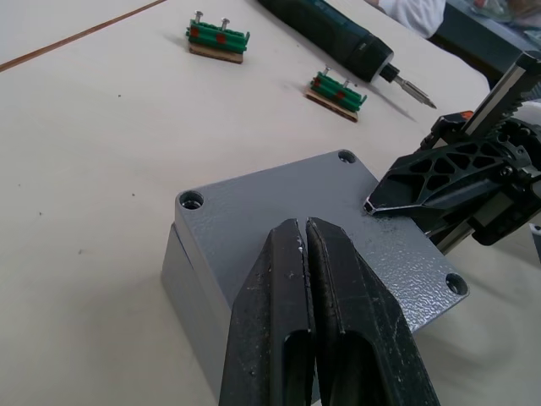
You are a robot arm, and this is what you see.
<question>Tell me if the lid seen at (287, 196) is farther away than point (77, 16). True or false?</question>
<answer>False.</answer>
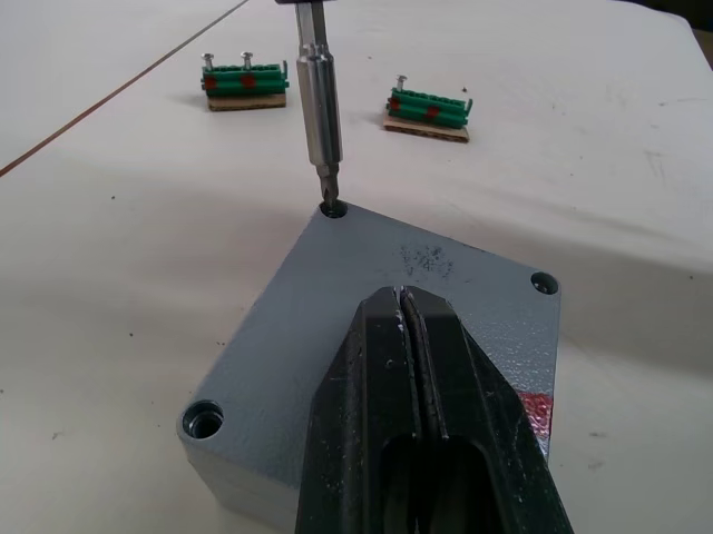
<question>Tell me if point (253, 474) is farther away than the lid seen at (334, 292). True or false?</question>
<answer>False.</answer>
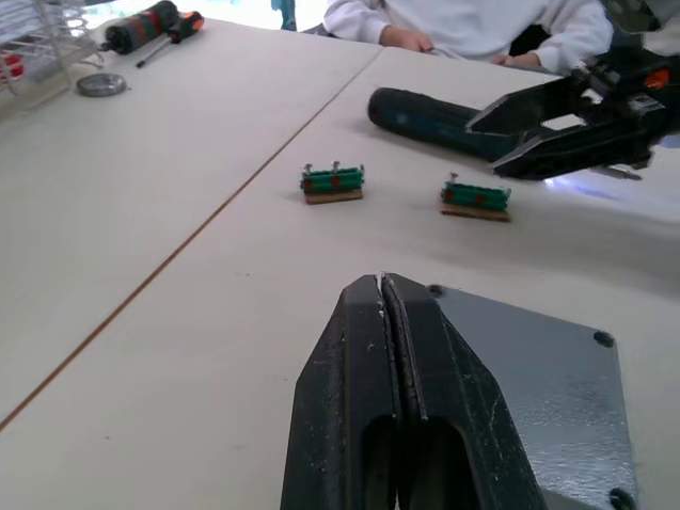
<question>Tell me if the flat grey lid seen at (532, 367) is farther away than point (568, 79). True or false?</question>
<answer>False.</answer>
